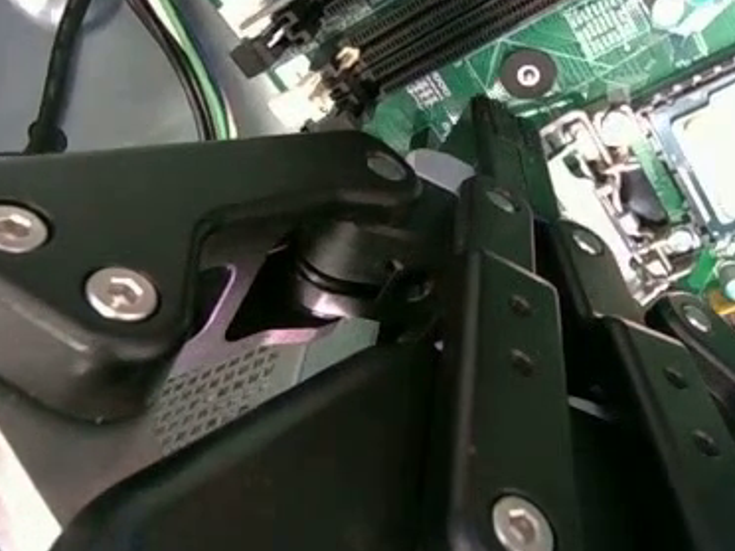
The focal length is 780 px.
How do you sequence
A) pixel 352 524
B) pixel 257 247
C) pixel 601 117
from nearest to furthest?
pixel 352 524 → pixel 257 247 → pixel 601 117

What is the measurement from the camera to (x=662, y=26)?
0.153 m

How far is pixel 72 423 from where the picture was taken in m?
0.077

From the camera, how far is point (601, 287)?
0.378 ft

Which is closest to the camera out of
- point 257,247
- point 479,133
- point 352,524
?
point 352,524

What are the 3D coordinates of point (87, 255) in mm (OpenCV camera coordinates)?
(-27, -2, 79)

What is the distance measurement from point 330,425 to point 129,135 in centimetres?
14.6

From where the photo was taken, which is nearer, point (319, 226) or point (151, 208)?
point (151, 208)

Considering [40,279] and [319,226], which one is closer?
[40,279]

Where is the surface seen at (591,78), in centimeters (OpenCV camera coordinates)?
(4.8, -4.3, 16.2)

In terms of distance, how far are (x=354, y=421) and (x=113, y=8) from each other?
5.46 inches

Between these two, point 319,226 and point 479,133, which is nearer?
point 319,226

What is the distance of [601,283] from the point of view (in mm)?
116

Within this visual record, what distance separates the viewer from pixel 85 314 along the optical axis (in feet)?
0.241

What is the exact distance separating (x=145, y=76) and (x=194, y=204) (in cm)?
11.3

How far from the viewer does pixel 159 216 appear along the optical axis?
0.087m

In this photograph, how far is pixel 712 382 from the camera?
11.1 centimetres

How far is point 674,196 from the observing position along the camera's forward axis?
0.177 metres

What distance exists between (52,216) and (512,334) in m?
0.051

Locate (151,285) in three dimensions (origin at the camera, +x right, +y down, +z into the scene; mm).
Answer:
(-21, 1, 79)

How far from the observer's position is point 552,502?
0.232 feet

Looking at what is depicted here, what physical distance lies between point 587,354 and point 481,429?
3.6 centimetres

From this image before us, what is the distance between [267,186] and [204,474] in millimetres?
43
